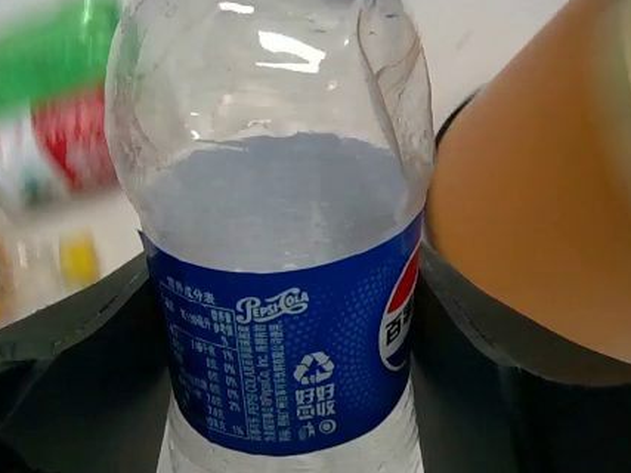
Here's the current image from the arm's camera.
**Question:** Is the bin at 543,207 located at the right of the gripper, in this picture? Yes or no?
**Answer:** Yes

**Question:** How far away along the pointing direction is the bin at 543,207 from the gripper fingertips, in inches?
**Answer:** 3.3 in

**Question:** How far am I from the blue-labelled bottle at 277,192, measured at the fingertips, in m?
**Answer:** 0.060 m

